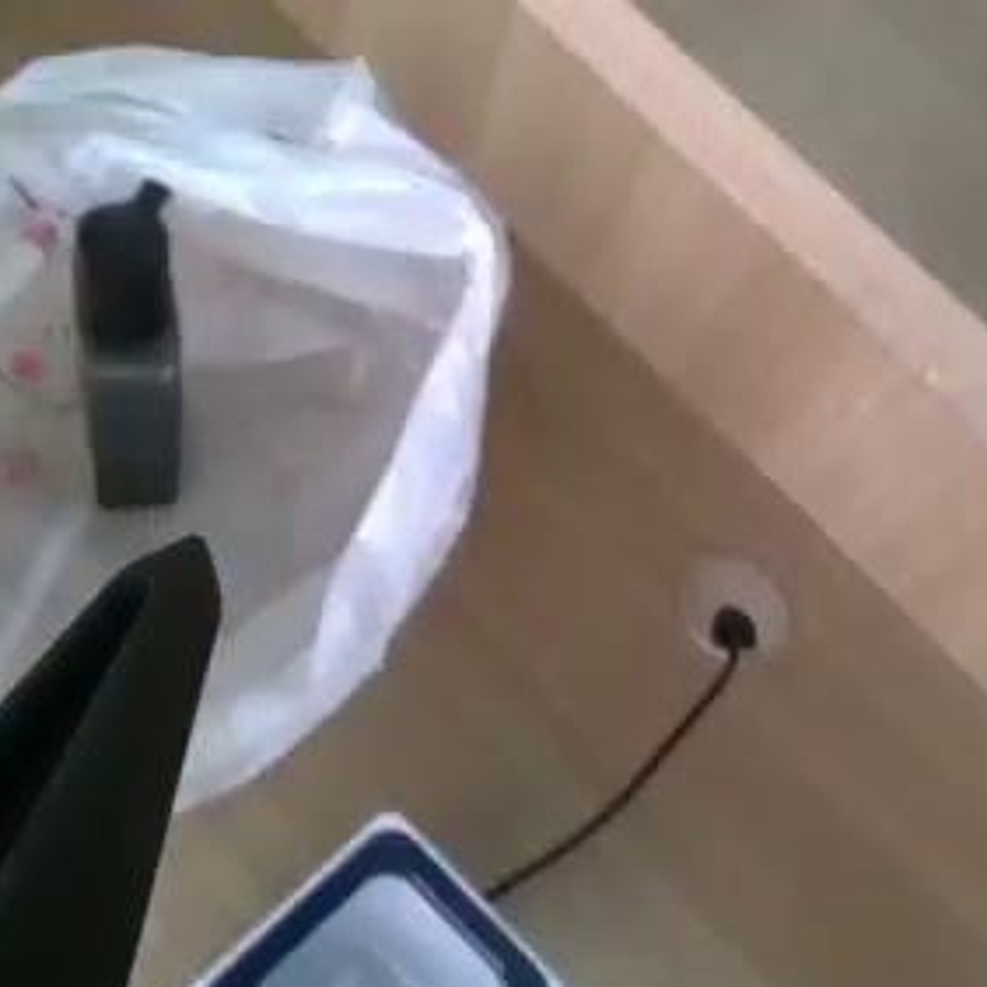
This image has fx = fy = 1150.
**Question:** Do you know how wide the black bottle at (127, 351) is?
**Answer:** 3.6 cm

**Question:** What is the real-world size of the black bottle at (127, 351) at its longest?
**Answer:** 12.2 cm

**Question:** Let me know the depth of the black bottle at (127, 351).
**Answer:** 42.1 cm

